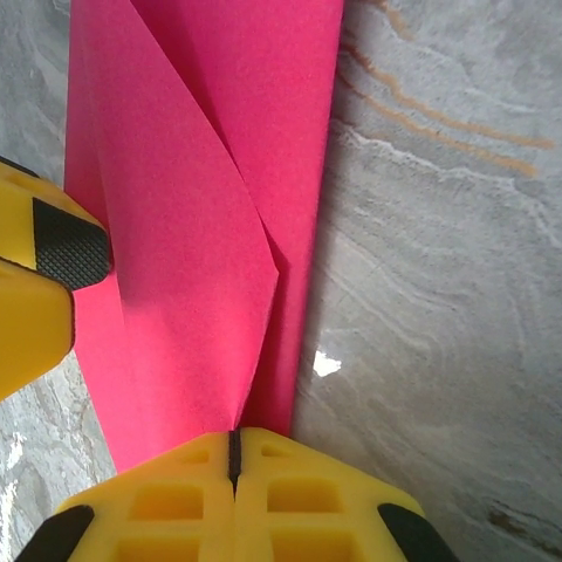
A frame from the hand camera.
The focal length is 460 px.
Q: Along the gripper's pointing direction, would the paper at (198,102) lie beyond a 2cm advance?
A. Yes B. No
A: A. Yes
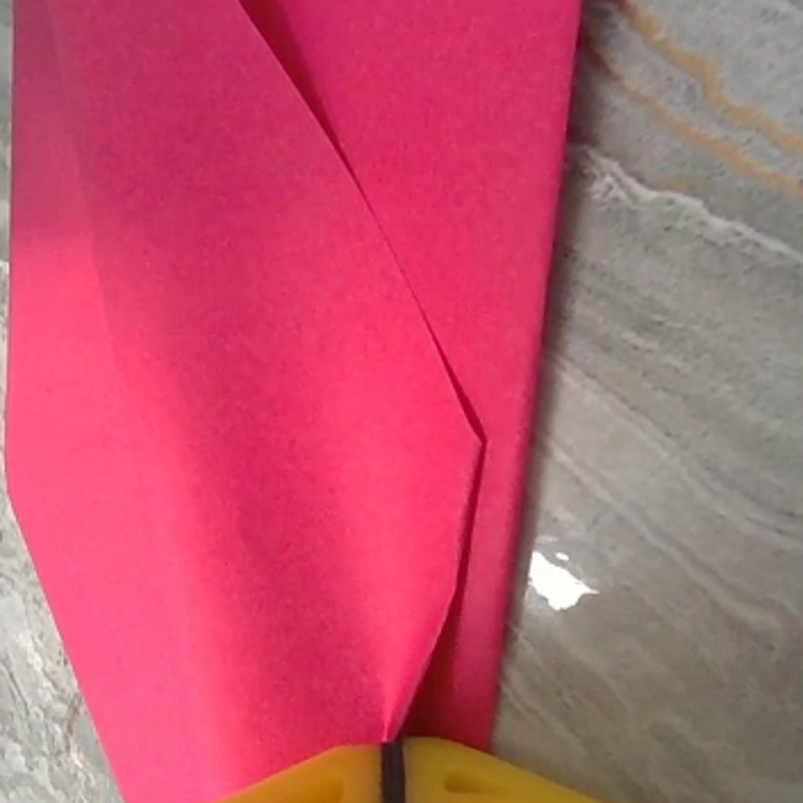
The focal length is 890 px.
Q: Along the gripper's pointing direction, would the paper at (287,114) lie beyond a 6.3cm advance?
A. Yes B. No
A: B. No
